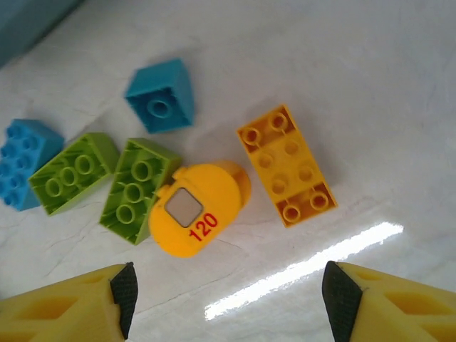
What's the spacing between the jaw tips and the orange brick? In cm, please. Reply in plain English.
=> The distance separating the orange brick from the fingertips is 7.9 centimetres.
